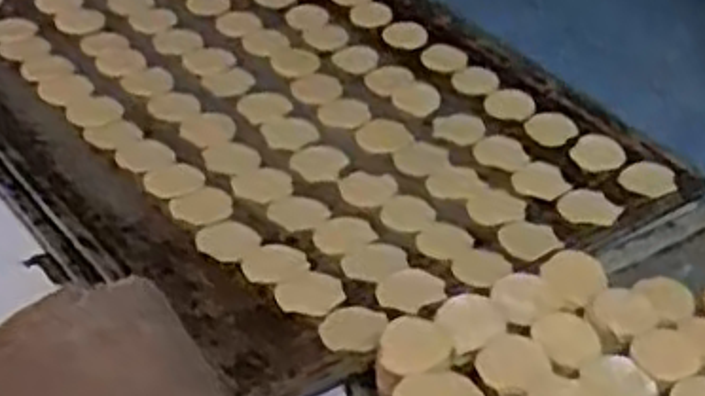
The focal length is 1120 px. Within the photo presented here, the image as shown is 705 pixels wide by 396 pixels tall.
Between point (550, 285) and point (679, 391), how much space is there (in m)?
0.083

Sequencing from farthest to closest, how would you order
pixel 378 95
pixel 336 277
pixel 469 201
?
1. pixel 378 95
2. pixel 469 201
3. pixel 336 277

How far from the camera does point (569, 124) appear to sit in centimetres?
70.1

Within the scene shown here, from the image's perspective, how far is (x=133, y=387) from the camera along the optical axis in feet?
1.541

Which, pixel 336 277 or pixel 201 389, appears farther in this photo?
pixel 336 277

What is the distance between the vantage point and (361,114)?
0.701 meters

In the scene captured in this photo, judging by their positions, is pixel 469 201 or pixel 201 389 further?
pixel 469 201

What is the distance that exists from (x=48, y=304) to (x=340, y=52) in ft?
1.063

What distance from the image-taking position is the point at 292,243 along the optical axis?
600 mm

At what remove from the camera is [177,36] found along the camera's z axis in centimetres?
76.6

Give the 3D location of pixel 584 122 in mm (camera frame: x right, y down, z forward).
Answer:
(146, -47, 709)

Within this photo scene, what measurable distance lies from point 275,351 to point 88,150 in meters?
0.188

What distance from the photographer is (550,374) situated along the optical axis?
49.1 centimetres

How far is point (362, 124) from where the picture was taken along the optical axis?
691 mm

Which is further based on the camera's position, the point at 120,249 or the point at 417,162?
the point at 417,162

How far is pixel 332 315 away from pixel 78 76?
25.9 cm

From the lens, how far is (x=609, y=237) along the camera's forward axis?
614 mm

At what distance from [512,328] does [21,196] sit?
27.6 centimetres

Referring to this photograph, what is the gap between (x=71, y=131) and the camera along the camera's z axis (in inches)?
25.74

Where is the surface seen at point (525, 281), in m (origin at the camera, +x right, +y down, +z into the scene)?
(0.084, 0.040, 0.541)

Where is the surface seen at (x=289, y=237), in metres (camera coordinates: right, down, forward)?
(-0.034, 0.022, 0.602)

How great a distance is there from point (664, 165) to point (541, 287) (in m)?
0.178

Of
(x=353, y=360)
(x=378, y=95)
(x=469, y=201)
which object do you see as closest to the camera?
(x=353, y=360)
